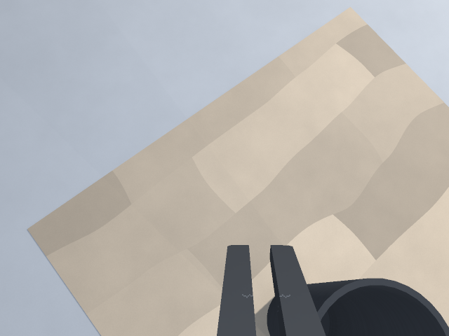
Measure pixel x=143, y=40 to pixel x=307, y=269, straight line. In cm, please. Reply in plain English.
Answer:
Going straight from pixel x=143, y=40 to pixel x=307, y=269 covers 23.8cm.
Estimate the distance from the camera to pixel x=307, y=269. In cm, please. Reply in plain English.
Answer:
In camera coordinates, pixel x=307, y=269 has a depth of 25.6cm.
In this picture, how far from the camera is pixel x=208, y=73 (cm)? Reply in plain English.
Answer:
Pixel x=208, y=73 is at a depth of 29.2cm.
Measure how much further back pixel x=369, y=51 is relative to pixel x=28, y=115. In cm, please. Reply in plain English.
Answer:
The offset in depth of pixel x=369, y=51 relative to pixel x=28, y=115 is 5.4cm.
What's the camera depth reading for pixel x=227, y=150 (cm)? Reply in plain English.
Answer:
From the viewpoint of this photo, pixel x=227, y=150 is 27.4cm away.
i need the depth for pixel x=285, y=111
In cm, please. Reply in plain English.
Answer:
Looking through the camera, pixel x=285, y=111 is about 29.0cm away.
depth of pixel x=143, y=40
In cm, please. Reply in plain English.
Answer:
The distance between the lens and pixel x=143, y=40 is 29.4cm.
